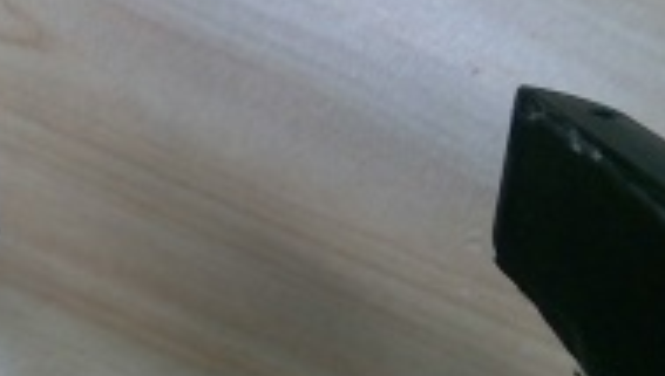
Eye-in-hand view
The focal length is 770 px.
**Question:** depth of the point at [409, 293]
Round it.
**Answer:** Looks like 0.14 meters.

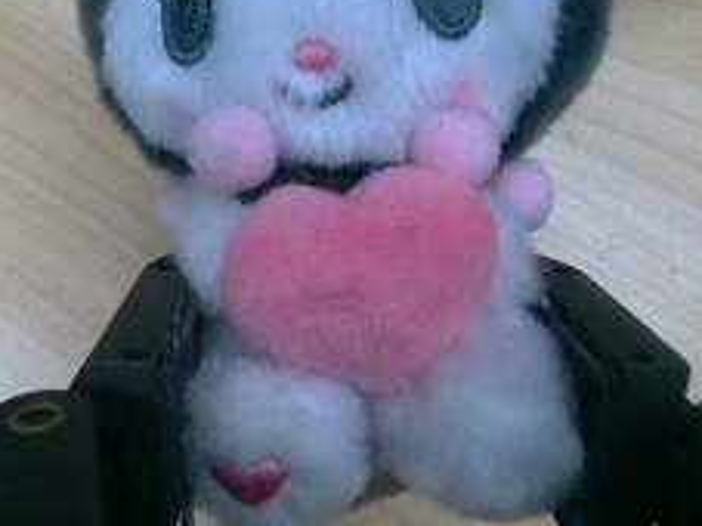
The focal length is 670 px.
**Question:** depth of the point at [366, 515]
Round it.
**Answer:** Looks like 0.17 meters.

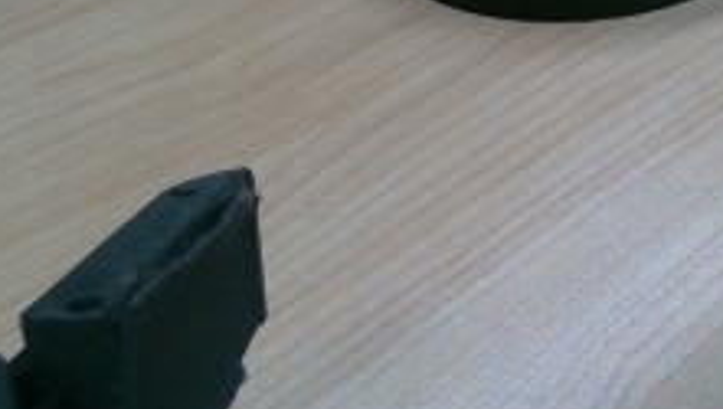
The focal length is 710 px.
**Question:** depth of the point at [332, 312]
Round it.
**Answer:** Looks like 0.16 meters.

